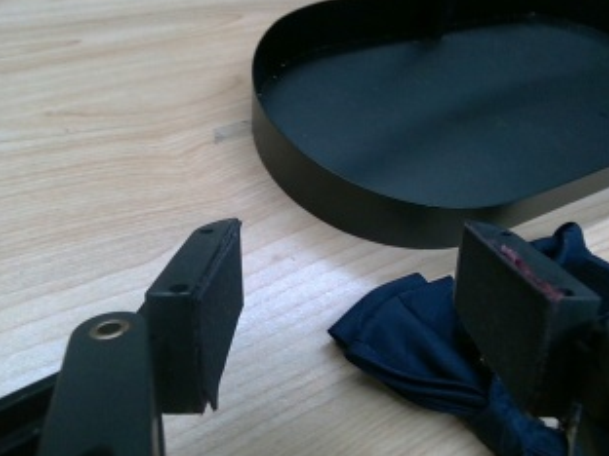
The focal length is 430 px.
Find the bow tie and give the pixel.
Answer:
(403, 336)

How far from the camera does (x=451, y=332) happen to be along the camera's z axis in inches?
5.84

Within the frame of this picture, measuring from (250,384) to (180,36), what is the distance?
0.208 meters

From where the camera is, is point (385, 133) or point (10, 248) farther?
point (385, 133)

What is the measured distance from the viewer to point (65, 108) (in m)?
0.207

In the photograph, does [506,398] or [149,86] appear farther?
[149,86]

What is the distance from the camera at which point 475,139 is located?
0.226 metres

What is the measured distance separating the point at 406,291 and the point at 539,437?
6.1cm

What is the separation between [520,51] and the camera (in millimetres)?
282

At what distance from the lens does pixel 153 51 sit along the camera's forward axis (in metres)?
0.241

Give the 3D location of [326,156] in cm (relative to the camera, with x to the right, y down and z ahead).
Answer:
(1.1, -3.5, 20.7)

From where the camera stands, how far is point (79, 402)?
52 millimetres

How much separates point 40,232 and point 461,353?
0.165 meters

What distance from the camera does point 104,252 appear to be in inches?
6.51

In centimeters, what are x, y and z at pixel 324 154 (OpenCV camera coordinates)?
(1.0, -3.6, 20.7)

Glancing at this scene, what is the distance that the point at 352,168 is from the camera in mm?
204

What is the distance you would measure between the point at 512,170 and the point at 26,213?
22.5 cm
